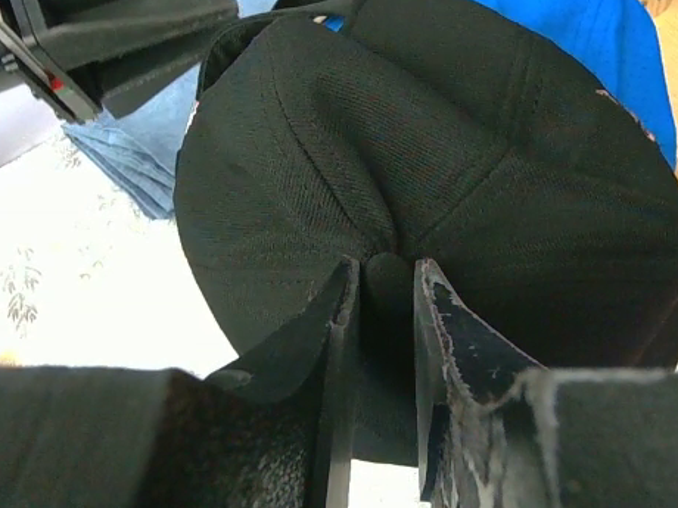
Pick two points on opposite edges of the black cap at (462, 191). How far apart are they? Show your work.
Physical span ≈ 14.5 cm
Edges: (203, 290), (638, 124)
Span in the image = √((638 − 203)² + (290 − 124)²) = 466 px
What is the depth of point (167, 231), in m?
0.488
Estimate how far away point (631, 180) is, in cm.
17.3
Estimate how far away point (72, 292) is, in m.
0.480
